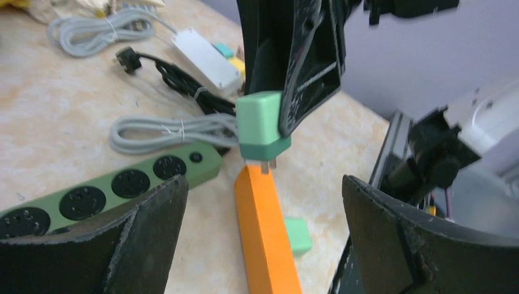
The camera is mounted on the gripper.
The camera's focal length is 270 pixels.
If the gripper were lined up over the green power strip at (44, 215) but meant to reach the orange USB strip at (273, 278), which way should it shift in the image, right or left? Right.
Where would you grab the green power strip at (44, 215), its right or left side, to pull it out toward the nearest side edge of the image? Left.
